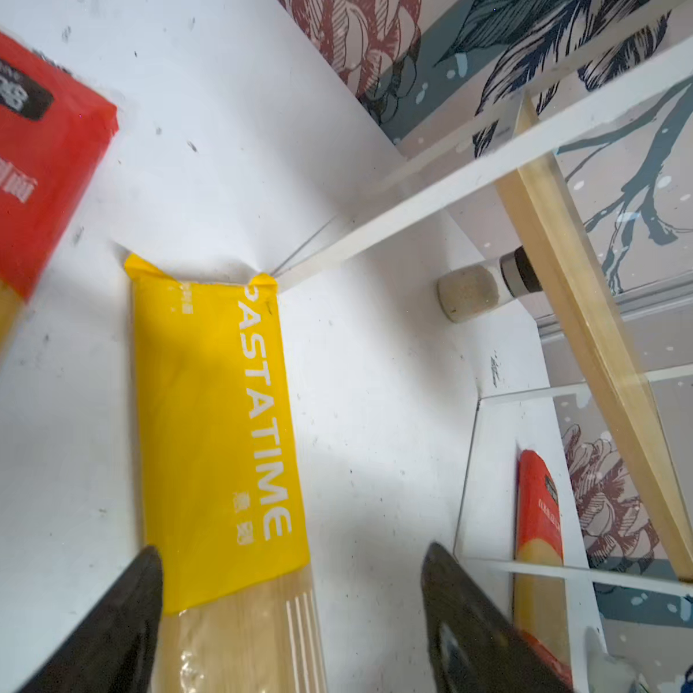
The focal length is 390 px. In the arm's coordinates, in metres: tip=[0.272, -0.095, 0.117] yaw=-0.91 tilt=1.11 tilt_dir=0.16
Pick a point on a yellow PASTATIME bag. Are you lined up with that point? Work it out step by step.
Yellow PASTATIME bag: pixel (220, 480)
Where the gripper would land if lowered vertically: (107, 551)
Error right in the image ~ 0.037 m
Error up in the image ~ 0.028 m
Image right, in the arm's axes = (cos(yaw), sin(yaw)) = (cos(-0.91), sin(-0.91)) = (0.614, -0.790)
Image up, in the arm's axes = (-sin(yaw), cos(yaw)) = (0.790, 0.614)
Move = error right * image right + error up * image up = 0.037 * (0.614, -0.790) + 0.028 * (0.790, 0.614) = (0.045, -0.012) m
Target = tip + move = (0.272, -0.095) + (0.045, -0.012) = (0.317, -0.107) m
Length of the move = sqrt(0.045**2 + (-0.012)**2) = 0.047 m
Lined up (within 0.02 m)? 0.047 >= 0.02, so no
